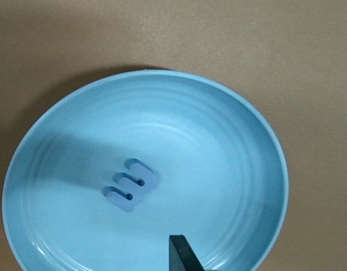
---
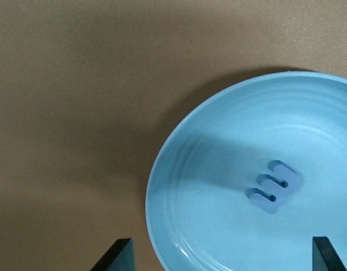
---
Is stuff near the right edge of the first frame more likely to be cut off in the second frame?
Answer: yes
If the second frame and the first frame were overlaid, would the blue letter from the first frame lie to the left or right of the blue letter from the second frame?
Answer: left
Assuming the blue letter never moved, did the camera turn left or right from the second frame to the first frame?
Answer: right
